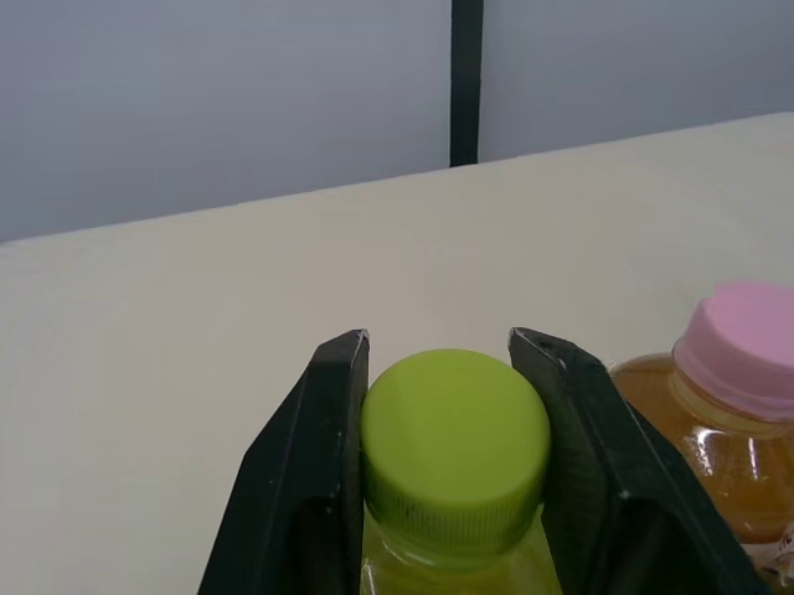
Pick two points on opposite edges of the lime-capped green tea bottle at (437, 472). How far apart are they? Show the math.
Physical size ≈ 2.6 cm
Edge pixels: (364, 472), (544, 472)
Apparent size = 544 - 364 = 180 px
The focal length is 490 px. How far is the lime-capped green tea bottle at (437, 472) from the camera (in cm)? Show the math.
Distance = focal length * physical size / apparent size = 490 * 2.6 / 180 = 7.1 cm
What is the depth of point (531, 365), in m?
0.086
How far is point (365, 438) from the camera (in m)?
0.074
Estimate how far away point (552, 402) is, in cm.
7.6
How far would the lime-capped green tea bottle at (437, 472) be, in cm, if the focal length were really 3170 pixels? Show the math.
Distance = focal length * physical size / apparent size = 3170 * 2.6 / 180 = 45.8 cm
